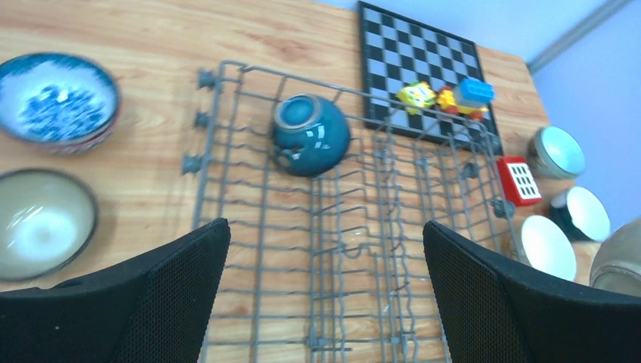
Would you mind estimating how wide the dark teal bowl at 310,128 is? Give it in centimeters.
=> 10.7
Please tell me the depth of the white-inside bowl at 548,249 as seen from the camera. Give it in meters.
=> 0.556
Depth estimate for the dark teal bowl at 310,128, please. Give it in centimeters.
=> 41.7
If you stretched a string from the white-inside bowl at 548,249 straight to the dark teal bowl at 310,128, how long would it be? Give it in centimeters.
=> 46.4
